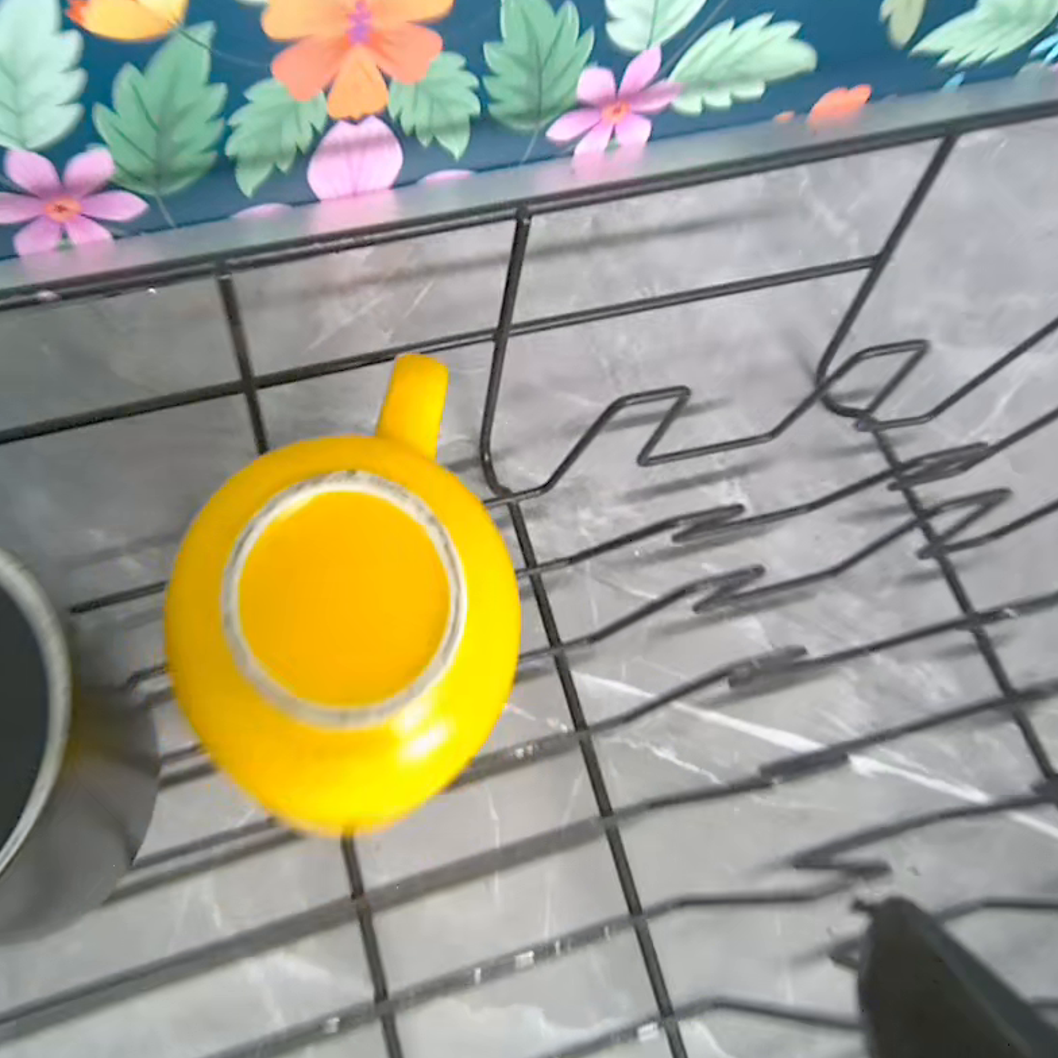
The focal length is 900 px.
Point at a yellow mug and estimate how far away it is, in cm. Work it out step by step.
Location: (339, 599)
Endpoints: (255, 460), (467, 761)
Size in the image = sqrt((467 - 255)**2 + (761 - 460)**2) = 368 px
Physical size ~ 7.7 cm
Depth = focal length * physical size / size in the image = 900 * 7.7 / 368 = 18.8 cm
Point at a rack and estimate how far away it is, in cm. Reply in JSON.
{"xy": [996, 621], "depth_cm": 33.6}
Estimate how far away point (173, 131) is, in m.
0.354
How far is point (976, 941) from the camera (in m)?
0.291
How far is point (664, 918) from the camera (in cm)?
28.5
